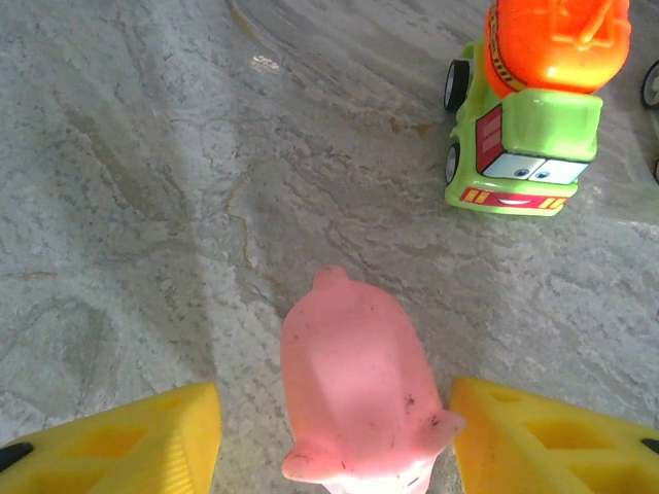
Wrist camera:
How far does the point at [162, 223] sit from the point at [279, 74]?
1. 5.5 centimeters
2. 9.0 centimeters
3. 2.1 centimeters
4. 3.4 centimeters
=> 1
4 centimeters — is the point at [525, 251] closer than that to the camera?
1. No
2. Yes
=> 1
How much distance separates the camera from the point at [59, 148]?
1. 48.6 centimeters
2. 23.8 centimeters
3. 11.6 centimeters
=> 3
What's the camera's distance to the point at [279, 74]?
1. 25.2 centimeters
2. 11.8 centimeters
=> 2
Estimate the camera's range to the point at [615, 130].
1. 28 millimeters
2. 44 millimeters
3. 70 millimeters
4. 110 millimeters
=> 4
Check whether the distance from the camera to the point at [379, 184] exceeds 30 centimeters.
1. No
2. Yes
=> 1
